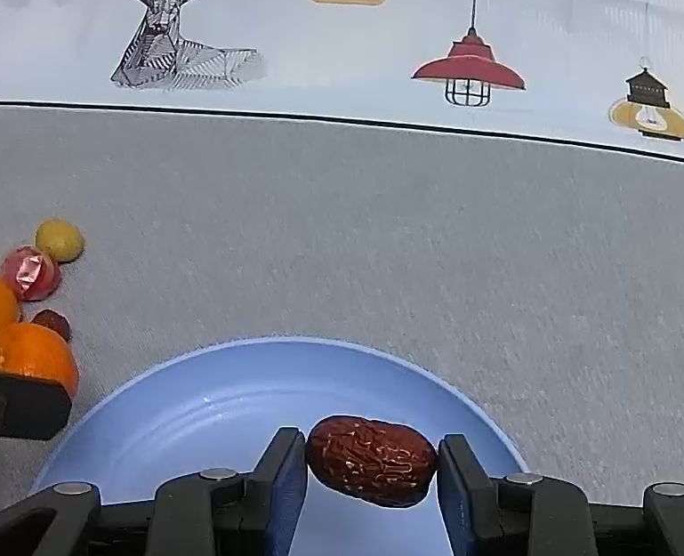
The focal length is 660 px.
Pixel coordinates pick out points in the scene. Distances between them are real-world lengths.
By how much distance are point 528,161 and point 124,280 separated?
0.256 meters

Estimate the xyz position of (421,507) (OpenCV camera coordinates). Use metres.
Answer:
(0.031, 0.090, 0.250)

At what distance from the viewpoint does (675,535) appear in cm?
7.2

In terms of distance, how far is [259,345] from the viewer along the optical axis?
28.0 centimetres

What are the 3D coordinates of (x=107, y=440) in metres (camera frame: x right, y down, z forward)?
(-0.097, 0.066, 0.257)

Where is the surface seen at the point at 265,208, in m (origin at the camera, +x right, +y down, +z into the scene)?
(-0.045, -0.040, 0.385)

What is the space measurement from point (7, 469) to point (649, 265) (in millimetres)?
345

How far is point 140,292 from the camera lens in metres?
0.343

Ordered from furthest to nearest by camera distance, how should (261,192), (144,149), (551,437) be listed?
(144,149)
(261,192)
(551,437)

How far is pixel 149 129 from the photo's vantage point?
44.9 centimetres

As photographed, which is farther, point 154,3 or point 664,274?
point 154,3

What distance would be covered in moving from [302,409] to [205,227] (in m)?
0.142

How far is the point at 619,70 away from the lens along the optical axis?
45.9 cm

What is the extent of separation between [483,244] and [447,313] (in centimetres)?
5.6

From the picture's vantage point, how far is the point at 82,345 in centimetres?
31.7

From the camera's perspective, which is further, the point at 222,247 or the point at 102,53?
the point at 102,53

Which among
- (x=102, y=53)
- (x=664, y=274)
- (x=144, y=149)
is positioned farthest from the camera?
(x=102, y=53)

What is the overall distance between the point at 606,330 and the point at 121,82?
1.291 ft

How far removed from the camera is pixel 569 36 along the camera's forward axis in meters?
0.466

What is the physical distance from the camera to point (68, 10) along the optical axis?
21.21 inches

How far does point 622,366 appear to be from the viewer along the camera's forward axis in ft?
0.972

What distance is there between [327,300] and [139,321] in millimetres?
97

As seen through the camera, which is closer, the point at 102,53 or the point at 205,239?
the point at 205,239
